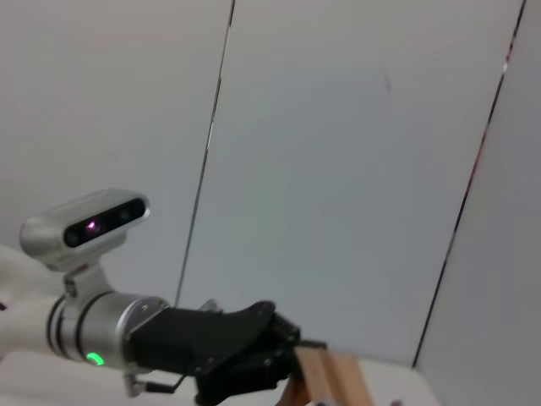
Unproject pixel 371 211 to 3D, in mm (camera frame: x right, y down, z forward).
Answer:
(146, 12, 785)

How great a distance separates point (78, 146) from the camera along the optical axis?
73.0cm

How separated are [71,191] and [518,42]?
0.67 meters

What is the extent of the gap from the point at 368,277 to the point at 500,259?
0.667 ft

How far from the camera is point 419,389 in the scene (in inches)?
30.57

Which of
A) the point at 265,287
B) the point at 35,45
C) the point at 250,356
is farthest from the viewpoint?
the point at 265,287

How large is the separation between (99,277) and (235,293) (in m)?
0.42

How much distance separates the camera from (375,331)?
0.83m

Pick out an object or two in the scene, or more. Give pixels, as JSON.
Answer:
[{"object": "strap", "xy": [330, 376]}]

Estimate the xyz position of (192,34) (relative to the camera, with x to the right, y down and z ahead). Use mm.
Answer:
(-115, -232, 704)

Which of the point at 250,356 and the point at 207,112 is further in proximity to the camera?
the point at 207,112

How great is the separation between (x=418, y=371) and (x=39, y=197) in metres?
0.64

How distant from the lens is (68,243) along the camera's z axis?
35.7 centimetres

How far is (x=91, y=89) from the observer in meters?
0.71

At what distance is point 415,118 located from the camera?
75.4cm

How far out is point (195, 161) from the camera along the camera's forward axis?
74.6cm

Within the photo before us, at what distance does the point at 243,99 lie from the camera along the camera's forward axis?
730mm

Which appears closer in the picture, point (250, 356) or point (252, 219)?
point (250, 356)
